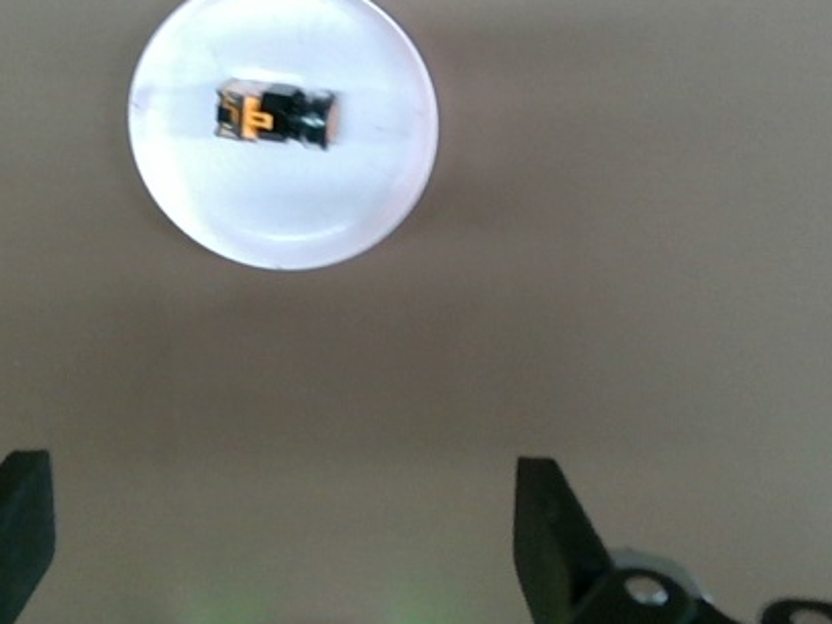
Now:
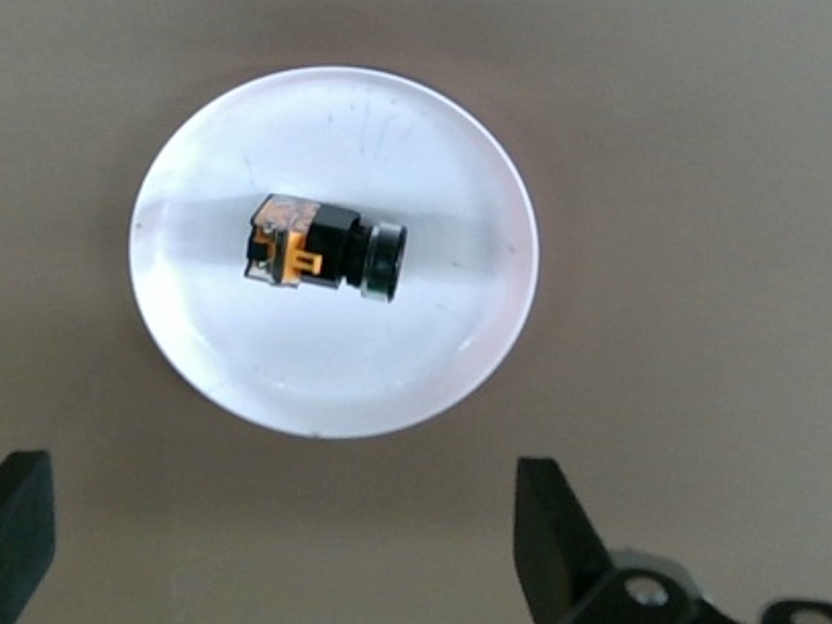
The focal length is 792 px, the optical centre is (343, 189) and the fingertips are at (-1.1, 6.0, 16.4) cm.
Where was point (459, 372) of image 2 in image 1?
[382, 215]
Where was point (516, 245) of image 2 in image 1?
[422, 110]
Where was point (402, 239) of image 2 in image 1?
[331, 102]
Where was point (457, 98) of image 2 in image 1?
out of view
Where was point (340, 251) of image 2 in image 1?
[284, 111]
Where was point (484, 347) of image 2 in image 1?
[401, 191]
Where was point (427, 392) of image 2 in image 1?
[360, 229]
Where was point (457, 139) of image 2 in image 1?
[373, 30]
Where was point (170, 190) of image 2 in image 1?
[158, 80]
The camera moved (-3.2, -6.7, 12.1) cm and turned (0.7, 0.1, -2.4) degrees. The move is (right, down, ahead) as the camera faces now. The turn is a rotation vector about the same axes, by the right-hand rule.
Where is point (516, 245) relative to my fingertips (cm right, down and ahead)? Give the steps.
Match in image 1: (422, 110)
Lens distortion: small
With the camera's turn undone = (422, 110) rotated by (-0.7, -0.1, 2.4) degrees = (424, 123)
Shift in y = 123 - 245 = -122 px
Pixels from centre = 123 - 189 = -66 px
Depth = (focal length * move down - pixels from centre * move ahead) / shift = (792 * (-6.7) - (-66) * 12.1) / (-122) = (-5306.4 - (-798.6)) / (-122) = -4507.8 / (-122) = 36.9 cm
Right of the camera = (x - centre x) * depth / focal length = (516 - 343) * 36.9 / 792 = 8.1 cm
Down from the camera = (y - centre y) * depth / focal length = (245 - 189) * 36.9 / 792 = 2.6 cm
Offset = (right, down, depth) - fingertips = (8.1, 2.6, 36.9) - (-1.1, 6.0, 16.4) = (9.2, -3.4, 20.5) cm
Between the fingers? no
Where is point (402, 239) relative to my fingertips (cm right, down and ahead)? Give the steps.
Match in image 1: (331, 102)
Lens distortion: small
With the camera's turn undone = (331, 102) rotated by (-0.7, -0.1, 2.4) degrees = (333, 111)
Shift in y = 111 - 239 = -128 px
Pixels from centre = 111 - 189 = -78 px
Depth = (focal length * move down - pixels from centre * move ahead) / shift = (792 * (-6.7) - (-78) * 12.1) / (-128) = (-5306.4 - (-943.8)) / (-128) = -4362.6 / (-128) = 34.1 cm
Right of the camera = (x - centre x) * depth / focal length = (402 - 343) * 34.1 / 792 = 2.5 cm
Down from the camera = (y - centre y) * depth / focal length = (239 - 189) * 34.1 / 792 = 2.2 cm
Offset = (right, down, depth) - fingertips = (2.5, 2.2, 34.1) - (-1.1, 6.0, 16.4) = (3.6, -3.8, 17.7) cm
Between the fingers? no
